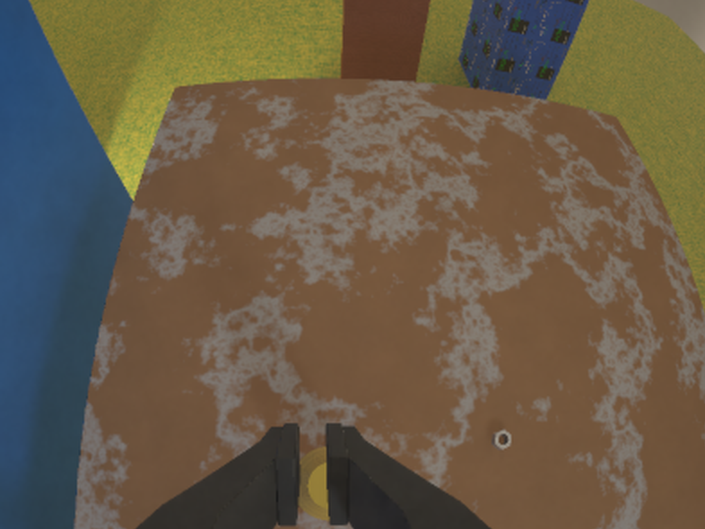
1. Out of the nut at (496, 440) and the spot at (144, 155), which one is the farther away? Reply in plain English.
The spot at (144, 155) lies farther out.
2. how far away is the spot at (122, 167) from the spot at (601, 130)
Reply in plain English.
It's about 162.0 centimeters.
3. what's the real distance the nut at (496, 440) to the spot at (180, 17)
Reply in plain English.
Estimated: 279.1 centimeters.
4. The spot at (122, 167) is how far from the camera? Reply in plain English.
The camera is 142.7 centimeters from the spot at (122, 167).
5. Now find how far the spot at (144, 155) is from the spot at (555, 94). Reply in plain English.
I get 206.1 centimeters.
